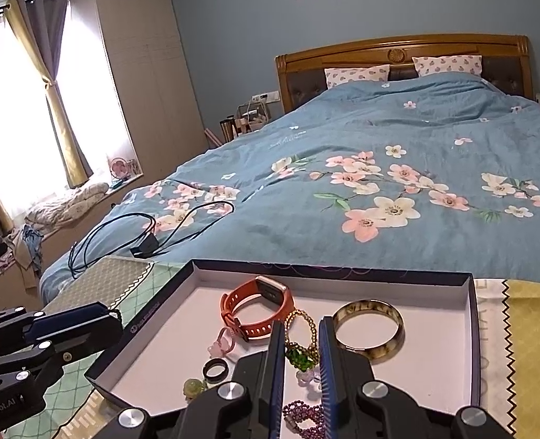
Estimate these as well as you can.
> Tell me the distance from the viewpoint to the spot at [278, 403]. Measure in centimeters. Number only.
7
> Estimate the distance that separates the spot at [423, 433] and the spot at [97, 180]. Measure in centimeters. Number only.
270
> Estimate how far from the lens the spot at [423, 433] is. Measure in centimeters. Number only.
5
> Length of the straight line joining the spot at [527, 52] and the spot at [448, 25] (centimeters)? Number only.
55
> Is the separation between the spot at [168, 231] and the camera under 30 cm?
No
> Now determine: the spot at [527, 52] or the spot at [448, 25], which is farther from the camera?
spot at [448, 25]
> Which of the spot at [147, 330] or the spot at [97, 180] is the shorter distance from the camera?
spot at [147, 330]
